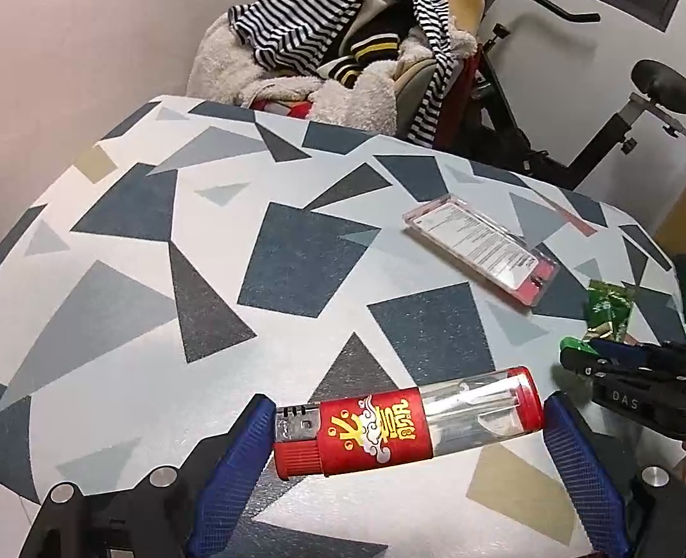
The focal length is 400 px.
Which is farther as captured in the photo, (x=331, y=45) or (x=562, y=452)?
(x=331, y=45)

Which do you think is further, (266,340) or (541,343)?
(541,343)

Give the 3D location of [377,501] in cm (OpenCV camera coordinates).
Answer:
(1.6, 12.9, 20.2)

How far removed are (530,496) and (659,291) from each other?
430 mm

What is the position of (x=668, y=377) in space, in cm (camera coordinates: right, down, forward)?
(19.6, 6.1, 17.5)

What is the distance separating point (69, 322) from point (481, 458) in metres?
0.313

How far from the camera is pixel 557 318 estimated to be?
350 millimetres

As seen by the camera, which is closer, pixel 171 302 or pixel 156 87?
pixel 171 302

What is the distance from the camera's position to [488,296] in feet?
1.175

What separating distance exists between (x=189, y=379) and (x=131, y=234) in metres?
0.167

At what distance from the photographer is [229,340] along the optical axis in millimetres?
270

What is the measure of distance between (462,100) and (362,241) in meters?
0.772

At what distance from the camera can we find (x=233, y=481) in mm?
84

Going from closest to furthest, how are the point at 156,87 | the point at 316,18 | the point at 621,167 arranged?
the point at 316,18
the point at 156,87
the point at 621,167

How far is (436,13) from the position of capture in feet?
2.432

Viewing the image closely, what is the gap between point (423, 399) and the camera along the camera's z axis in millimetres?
115

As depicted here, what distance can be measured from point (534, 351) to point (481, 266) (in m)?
0.101

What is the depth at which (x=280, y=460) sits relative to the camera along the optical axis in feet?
0.350

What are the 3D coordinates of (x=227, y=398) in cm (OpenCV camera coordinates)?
(-7.5, 7.4, 23.6)

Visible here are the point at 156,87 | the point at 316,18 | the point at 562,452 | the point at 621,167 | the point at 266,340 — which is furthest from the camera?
the point at 621,167

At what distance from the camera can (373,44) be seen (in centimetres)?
72.5

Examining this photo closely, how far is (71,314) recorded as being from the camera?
25.3 cm

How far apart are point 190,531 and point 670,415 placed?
0.225m
